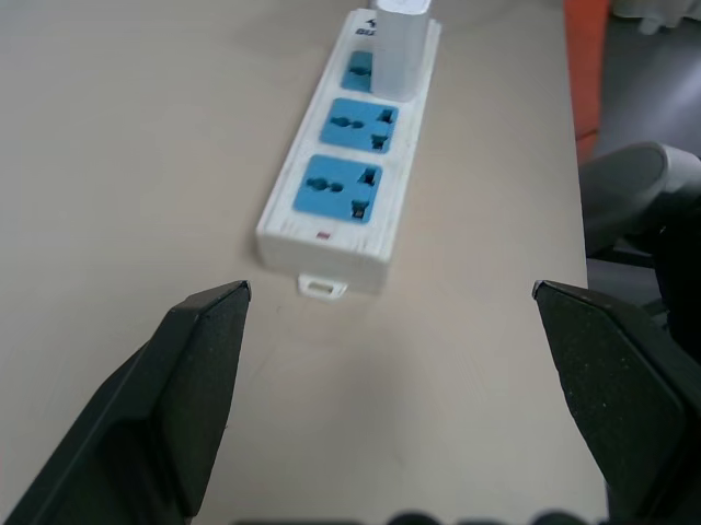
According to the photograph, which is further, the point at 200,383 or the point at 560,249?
the point at 560,249

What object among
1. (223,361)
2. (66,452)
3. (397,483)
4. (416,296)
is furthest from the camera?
(416,296)

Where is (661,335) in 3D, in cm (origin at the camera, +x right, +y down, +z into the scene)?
(5.1, 1.2, 7.0)

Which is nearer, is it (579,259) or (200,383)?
(200,383)

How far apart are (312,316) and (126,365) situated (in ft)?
0.402

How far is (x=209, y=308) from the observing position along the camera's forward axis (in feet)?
0.264

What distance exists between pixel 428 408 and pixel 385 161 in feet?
0.352

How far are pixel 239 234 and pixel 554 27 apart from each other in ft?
0.882

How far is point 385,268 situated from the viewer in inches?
7.00

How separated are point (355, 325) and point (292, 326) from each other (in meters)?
0.027

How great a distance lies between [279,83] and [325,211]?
12.4cm

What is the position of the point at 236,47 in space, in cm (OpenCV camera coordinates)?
(-7.4, -14.0, 27.8)

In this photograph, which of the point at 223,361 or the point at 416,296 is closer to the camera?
the point at 223,361

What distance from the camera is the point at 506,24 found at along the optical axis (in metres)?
0.303

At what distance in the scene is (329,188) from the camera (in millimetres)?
188

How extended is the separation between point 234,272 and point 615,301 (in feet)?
0.507

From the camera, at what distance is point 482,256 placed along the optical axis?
0.671ft

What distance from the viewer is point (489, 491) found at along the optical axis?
154mm

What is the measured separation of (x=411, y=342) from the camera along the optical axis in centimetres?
18.2

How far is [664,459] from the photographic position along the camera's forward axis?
2.42 inches

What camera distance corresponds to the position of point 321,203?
0.183 meters

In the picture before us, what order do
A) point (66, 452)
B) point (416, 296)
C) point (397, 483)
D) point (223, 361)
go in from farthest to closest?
point (416, 296) > point (397, 483) > point (223, 361) > point (66, 452)

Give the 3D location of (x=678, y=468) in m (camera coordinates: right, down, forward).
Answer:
(0.047, 0.029, 0.062)
